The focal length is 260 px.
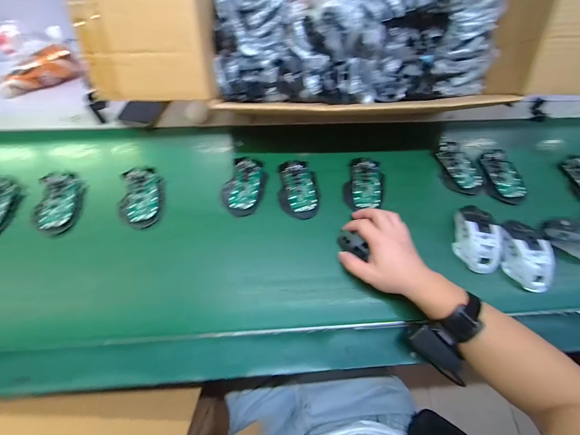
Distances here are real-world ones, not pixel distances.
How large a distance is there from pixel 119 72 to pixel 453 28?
55.1 cm

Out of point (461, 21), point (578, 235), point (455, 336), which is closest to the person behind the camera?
point (455, 336)

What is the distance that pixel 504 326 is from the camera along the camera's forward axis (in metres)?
0.323

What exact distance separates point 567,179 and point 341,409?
61.2 centimetres

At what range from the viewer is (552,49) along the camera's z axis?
65.4cm

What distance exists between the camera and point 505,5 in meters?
0.437

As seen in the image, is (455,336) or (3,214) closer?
(455,336)

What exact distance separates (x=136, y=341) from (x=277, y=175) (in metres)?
0.341

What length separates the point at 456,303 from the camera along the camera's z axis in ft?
1.118

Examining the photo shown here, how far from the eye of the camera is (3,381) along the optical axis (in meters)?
0.336

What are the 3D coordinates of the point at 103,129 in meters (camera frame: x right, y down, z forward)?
(-0.373, -0.175, 0.527)

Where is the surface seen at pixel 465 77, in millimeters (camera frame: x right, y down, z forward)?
(313, -249, 470)

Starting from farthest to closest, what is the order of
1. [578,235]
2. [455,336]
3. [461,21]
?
[461,21]
[578,235]
[455,336]

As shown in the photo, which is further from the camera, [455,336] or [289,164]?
[289,164]

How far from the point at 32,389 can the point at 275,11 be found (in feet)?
2.109

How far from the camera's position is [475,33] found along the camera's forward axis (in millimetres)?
450

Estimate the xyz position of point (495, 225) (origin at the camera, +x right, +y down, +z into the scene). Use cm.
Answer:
(33.2, 1.4, 42.7)

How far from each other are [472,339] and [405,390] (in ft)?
0.813

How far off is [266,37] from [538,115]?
0.603 m

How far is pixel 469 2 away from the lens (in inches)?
17.53

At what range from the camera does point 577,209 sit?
525 mm

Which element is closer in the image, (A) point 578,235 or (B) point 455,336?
(B) point 455,336

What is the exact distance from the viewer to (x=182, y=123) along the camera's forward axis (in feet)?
1.766
